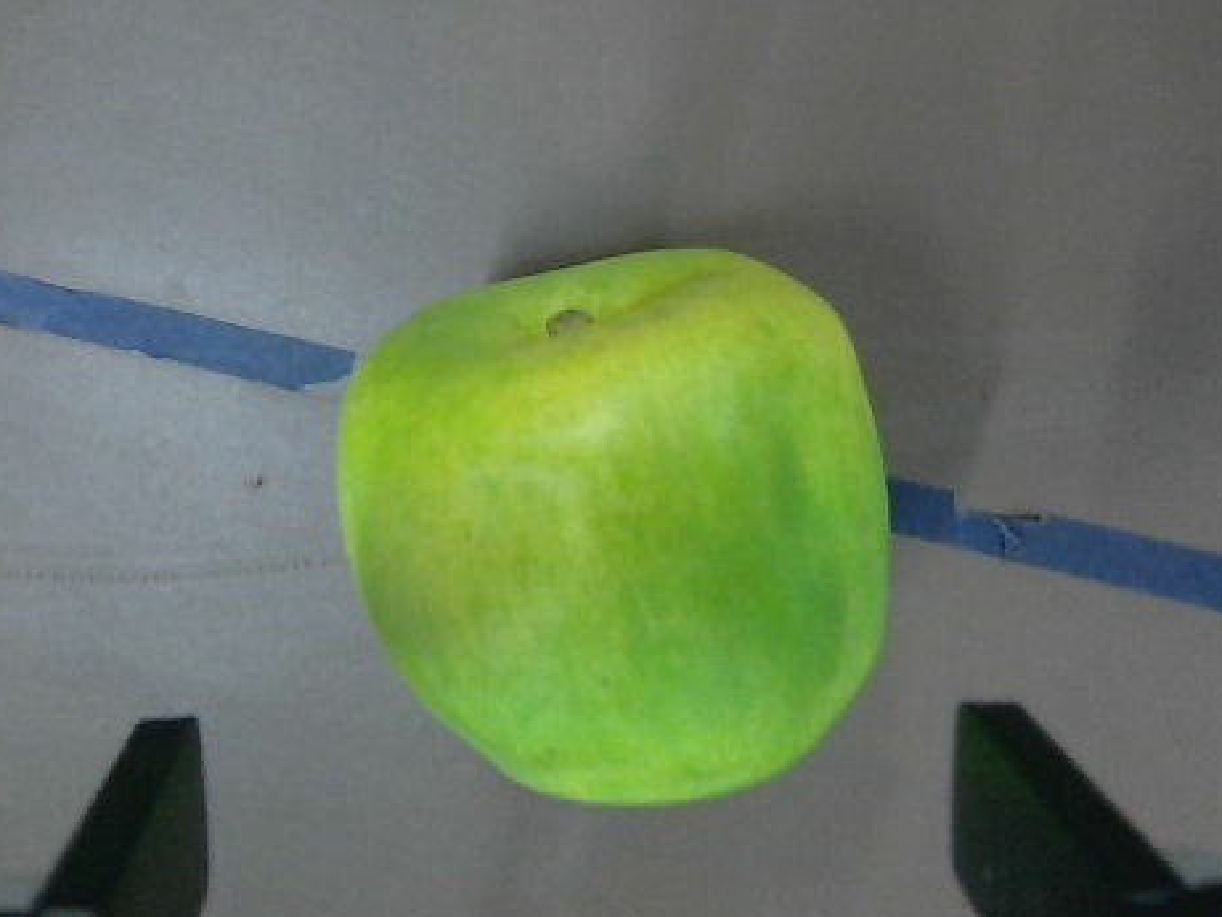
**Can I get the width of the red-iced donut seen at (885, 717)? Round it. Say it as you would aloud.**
Not in this picture

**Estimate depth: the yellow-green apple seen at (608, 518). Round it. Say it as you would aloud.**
Fifteen centimetres

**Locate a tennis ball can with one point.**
No tennis ball can in view

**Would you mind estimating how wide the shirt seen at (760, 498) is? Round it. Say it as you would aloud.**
No shirt in view

